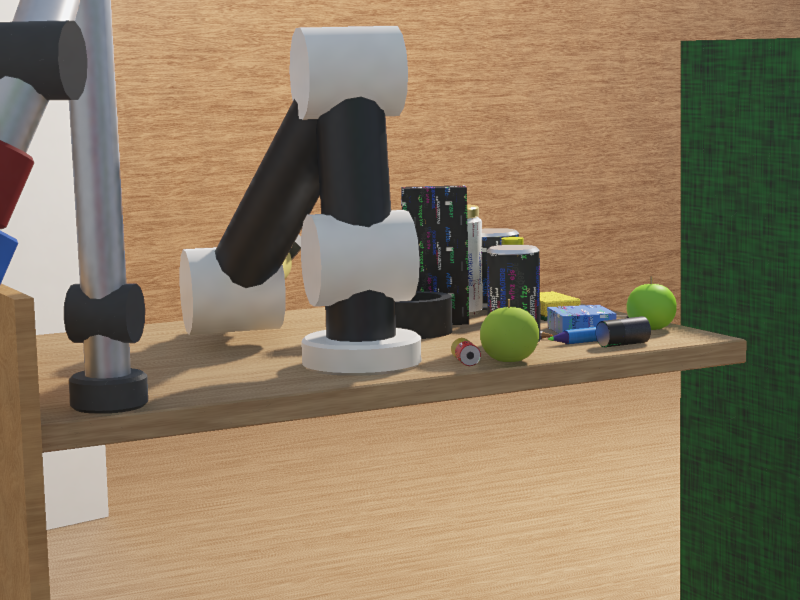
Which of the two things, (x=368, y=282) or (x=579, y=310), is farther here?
(x=579, y=310)

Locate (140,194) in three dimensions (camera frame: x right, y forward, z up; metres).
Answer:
(-0.743, 4.889, 0.302)

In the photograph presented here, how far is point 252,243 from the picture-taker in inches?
82.05

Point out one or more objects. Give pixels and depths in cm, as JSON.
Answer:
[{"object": "can", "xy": [514, 279], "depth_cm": 210.3}, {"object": "box", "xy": [442, 242], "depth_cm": 228.7}]

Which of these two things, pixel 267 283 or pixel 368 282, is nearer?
pixel 368 282

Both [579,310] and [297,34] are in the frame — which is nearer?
[297,34]

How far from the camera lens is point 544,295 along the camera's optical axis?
237.8 cm

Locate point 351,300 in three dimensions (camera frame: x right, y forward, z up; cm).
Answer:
(-5.6, 197.6, -0.1)

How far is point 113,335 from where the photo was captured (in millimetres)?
1785

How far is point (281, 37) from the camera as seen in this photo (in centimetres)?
515.2

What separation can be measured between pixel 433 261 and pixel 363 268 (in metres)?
0.34

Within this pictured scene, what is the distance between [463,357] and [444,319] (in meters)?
0.22

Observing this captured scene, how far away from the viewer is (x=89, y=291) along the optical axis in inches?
70.18

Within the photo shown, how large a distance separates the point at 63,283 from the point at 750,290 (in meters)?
1.84

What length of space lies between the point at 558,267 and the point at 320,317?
3681mm

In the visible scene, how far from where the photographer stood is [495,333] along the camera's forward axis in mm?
1994

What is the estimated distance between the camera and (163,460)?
462.4 centimetres

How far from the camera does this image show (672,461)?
176.49 inches
